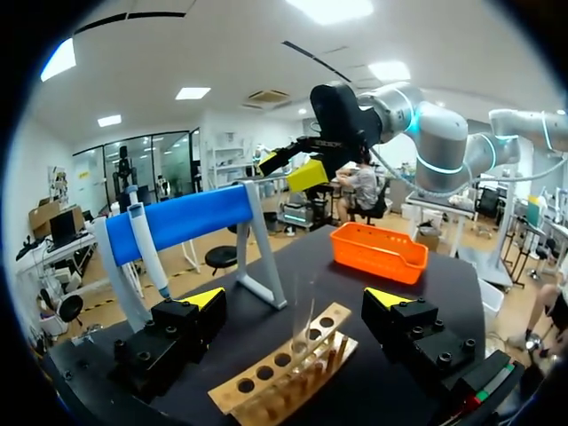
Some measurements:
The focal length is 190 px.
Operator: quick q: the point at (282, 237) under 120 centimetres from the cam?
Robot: no
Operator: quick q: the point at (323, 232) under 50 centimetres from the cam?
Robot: no
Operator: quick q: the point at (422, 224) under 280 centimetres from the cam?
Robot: yes
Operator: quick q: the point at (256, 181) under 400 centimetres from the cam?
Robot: yes
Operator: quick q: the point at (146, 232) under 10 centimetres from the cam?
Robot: no
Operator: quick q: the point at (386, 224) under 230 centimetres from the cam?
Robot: no
